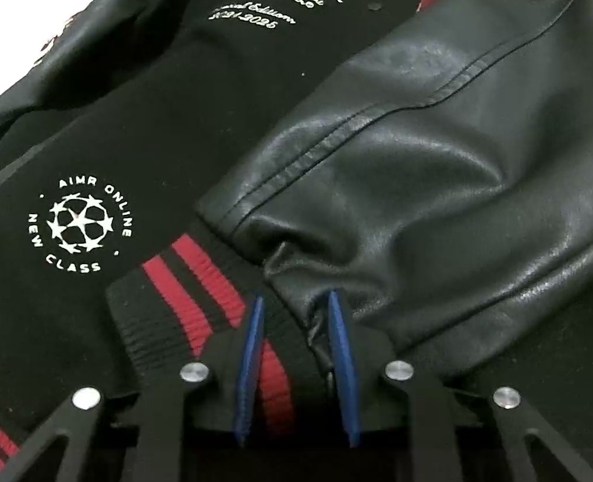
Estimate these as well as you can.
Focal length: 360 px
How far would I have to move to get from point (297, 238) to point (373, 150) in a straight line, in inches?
The distance is about 1.9 in.

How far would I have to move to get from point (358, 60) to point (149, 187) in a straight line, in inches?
The distance is about 5.3 in.

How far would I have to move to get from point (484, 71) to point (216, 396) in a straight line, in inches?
The distance is about 7.6 in.

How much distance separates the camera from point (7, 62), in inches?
Roughly 20.0 in from the viewpoint.

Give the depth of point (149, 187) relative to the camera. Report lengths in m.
Looks like 0.188 m.

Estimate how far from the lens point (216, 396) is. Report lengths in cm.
Its depth is about 7.7 cm.

